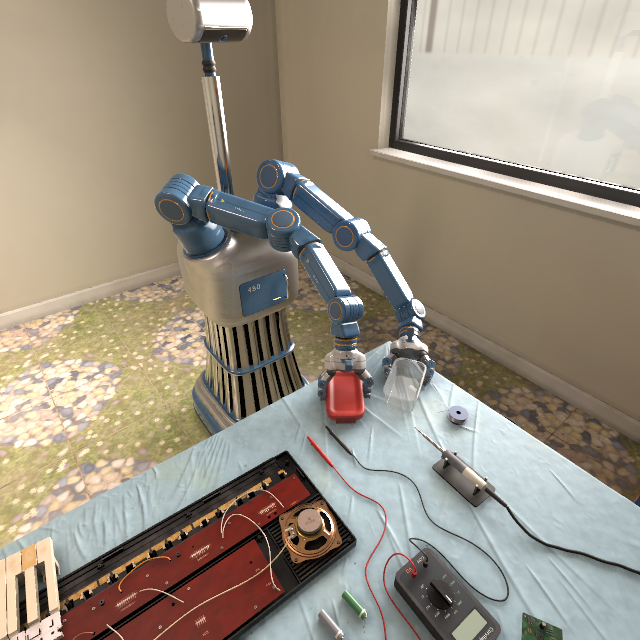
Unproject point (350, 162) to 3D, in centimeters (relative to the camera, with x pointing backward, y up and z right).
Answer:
(-262.9, 101.5, 19.7)

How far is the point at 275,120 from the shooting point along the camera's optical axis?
119.27 inches

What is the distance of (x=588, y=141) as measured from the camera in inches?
120.27

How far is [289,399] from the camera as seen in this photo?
1.10 metres

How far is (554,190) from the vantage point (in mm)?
1755

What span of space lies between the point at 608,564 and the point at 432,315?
183.4 centimetres

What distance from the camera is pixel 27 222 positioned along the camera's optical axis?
237.1 cm

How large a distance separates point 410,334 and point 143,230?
2.32 meters

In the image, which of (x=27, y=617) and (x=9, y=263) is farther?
(x=9, y=263)

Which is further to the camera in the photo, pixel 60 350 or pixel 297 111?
pixel 297 111

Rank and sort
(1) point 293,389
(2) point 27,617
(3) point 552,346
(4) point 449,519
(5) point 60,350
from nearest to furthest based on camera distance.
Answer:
(2) point 27,617 → (4) point 449,519 → (1) point 293,389 → (3) point 552,346 → (5) point 60,350

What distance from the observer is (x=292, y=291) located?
58.05 inches

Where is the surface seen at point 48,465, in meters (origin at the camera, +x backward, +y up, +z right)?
(-1.723, -0.615, -1.147)

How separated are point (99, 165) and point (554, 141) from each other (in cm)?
331.9

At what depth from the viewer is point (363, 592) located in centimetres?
71.6

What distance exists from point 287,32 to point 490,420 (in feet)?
9.06

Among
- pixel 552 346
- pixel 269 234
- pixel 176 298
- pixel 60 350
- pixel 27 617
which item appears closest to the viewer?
pixel 27 617

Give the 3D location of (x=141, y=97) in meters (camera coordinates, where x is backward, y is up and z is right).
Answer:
(-2.440, 1.331, -1.067)

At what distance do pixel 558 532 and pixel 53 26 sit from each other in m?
2.92

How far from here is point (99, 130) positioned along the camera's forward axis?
93.88 inches

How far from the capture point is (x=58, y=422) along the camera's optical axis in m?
1.92

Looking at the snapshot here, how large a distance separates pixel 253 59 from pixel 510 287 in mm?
2226

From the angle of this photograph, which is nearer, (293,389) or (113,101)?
(293,389)
